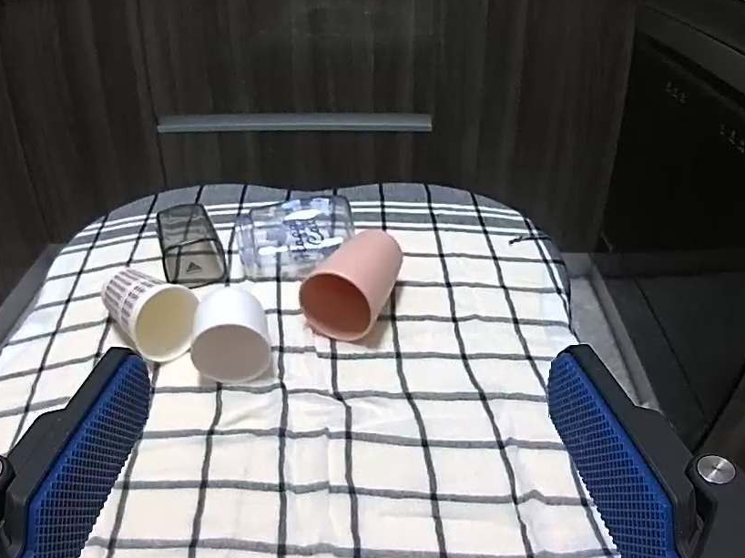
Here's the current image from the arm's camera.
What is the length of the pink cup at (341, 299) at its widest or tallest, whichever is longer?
117 millimetres.

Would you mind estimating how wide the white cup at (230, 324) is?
61 millimetres.

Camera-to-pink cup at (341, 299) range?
528 millimetres.

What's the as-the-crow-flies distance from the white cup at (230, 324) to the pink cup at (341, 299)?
127 millimetres.

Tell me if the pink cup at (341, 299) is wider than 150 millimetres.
No.

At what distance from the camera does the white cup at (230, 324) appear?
436 millimetres.

